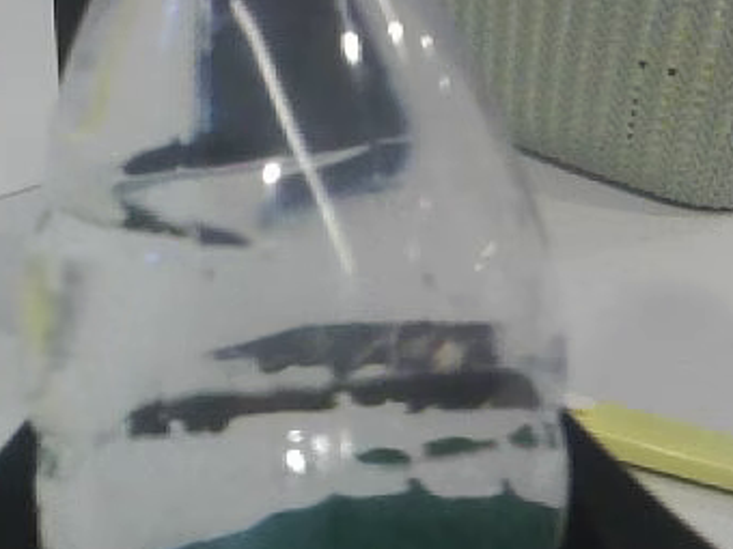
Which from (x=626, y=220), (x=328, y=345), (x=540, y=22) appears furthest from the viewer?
(x=540, y=22)

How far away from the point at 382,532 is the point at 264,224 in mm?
27

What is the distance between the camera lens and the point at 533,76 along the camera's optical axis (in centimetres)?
44.2

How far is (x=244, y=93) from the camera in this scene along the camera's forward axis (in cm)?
9.2

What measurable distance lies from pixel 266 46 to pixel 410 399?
0.108ft

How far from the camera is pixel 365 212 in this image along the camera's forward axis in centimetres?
9.3

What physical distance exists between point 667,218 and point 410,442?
311 millimetres

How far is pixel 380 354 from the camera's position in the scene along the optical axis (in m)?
0.091

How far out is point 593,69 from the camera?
0.420m

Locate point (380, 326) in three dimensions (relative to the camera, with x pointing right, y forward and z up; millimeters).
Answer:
(1, 92, -4)

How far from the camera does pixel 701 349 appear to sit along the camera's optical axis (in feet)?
1.019

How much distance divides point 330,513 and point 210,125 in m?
0.035

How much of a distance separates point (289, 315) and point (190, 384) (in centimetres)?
1.0

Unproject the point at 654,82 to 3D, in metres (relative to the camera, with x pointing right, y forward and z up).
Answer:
(0.107, 0.405, 0.072)

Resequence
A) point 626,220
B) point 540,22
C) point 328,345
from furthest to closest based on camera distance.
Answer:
point 540,22
point 626,220
point 328,345

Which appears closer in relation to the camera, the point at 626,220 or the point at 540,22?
the point at 626,220

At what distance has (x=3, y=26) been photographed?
497mm

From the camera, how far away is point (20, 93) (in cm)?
43.0

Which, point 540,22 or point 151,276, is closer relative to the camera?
point 151,276

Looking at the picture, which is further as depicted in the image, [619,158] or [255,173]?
[619,158]

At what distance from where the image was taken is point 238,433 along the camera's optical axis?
89mm

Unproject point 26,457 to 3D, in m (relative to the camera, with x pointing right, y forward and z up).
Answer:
(-0.033, 0.103, -0.018)
